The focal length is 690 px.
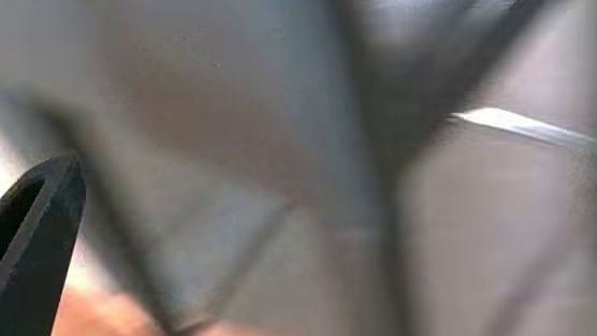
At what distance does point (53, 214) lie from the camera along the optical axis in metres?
0.10

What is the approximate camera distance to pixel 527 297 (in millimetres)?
855

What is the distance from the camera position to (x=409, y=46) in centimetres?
33.9

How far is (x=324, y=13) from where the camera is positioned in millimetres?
265

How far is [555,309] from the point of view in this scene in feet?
2.74

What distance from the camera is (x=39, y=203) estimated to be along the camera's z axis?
0.10m

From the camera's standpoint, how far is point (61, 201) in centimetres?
10.5

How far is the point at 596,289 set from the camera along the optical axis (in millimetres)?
844
